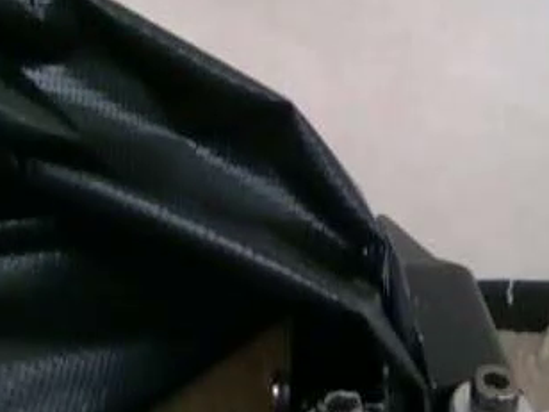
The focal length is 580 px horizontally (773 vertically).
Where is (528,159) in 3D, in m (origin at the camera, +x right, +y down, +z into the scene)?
(0.200, -0.027, 0.447)

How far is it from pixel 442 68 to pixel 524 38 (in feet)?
0.187

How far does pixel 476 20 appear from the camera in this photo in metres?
0.391

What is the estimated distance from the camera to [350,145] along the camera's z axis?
0.478 metres

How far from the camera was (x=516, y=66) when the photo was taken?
15.92 inches

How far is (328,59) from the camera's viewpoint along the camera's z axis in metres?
0.436

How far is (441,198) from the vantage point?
49.0 centimetres

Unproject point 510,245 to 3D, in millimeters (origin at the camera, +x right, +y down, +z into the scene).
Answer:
(210, 26, 504)

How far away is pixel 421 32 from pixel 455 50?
2.6 centimetres

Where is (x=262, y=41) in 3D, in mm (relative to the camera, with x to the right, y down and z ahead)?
(-8, -92, 440)

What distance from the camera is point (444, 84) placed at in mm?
425

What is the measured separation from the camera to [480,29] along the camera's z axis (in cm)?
39.4

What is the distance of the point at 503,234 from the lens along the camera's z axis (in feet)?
1.633

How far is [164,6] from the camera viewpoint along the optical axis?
0.441m
